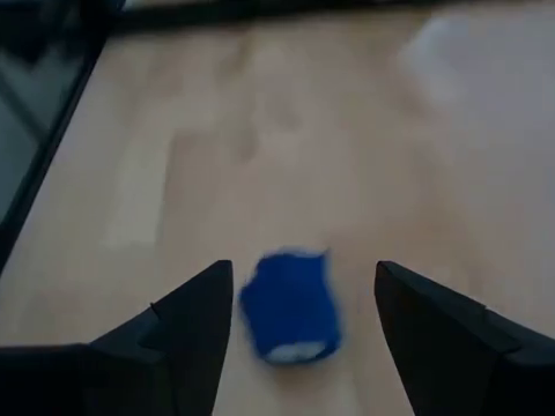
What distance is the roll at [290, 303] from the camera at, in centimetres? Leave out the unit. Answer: 21.0
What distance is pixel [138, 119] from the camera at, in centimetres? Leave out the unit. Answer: 40.3
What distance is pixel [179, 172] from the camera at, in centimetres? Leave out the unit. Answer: 34.4
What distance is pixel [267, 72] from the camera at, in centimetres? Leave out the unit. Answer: 45.1
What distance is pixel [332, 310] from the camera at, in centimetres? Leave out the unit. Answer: 21.2
